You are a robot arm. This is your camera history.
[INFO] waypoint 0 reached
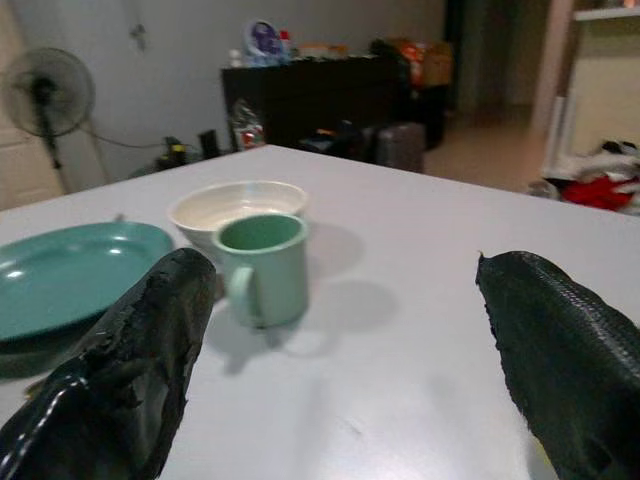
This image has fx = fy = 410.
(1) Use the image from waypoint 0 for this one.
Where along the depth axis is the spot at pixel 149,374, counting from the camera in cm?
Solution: 6.4 centimeters
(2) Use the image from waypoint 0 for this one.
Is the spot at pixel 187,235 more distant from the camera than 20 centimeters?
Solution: yes
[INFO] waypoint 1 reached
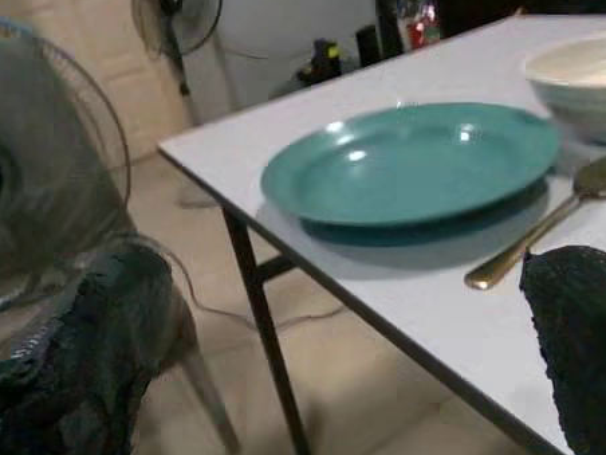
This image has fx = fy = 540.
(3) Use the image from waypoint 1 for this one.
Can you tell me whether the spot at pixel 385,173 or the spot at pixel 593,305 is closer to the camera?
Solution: the spot at pixel 593,305
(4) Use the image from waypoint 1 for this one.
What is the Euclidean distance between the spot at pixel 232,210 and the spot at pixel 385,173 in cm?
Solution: 14.5 centimeters
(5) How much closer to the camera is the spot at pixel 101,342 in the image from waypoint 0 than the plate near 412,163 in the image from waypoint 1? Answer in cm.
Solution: 39.9 centimeters
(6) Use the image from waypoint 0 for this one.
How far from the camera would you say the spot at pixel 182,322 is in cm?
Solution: 7.7 centimeters
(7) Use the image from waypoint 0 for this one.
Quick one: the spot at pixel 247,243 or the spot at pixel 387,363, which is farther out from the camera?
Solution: the spot at pixel 247,243
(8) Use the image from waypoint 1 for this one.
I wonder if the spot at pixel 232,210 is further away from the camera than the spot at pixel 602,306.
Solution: yes
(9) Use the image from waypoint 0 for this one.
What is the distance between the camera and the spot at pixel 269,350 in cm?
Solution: 33.6 centimeters
